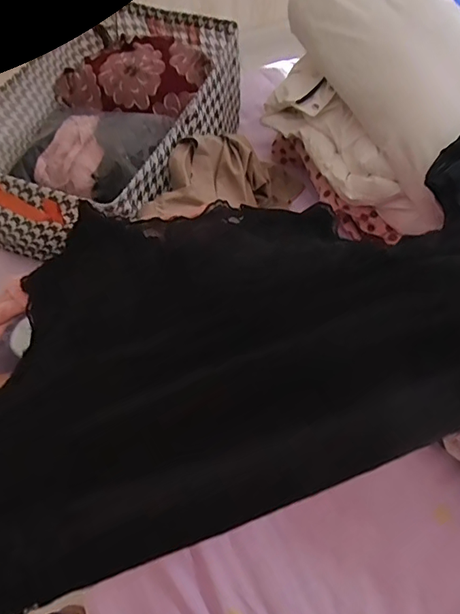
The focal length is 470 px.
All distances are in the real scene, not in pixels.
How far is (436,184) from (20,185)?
525 mm

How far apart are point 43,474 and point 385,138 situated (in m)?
0.616

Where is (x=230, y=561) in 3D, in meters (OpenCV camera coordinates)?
(0.000, 0.286, 0.527)

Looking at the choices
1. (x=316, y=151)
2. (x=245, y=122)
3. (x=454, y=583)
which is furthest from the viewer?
(x=245, y=122)

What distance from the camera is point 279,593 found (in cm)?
51.1

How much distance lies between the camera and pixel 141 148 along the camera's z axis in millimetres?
738

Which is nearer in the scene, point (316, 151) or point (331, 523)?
point (331, 523)

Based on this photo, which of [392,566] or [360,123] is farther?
[360,123]

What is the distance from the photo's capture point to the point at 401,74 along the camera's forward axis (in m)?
0.662

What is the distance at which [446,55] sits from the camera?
0.668m

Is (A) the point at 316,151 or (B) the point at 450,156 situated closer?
(B) the point at 450,156

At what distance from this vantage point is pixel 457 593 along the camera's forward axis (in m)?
0.499

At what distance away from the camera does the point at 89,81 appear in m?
0.833

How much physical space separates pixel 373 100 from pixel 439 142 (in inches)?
4.93

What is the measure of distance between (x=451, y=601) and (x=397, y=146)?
0.550m

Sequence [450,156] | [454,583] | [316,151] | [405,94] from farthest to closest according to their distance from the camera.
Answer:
[316,151], [405,94], [450,156], [454,583]

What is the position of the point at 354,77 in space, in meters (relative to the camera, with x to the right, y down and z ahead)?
(0.183, -0.337, 0.689)

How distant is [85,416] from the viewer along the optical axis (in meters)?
0.244

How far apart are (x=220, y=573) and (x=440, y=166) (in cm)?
54.3

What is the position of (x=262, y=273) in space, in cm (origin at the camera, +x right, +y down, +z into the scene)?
(2.4, -2.5, 35.0)

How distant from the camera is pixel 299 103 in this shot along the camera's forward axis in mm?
749

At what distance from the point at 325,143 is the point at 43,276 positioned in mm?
480

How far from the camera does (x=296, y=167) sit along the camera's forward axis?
86.0 centimetres
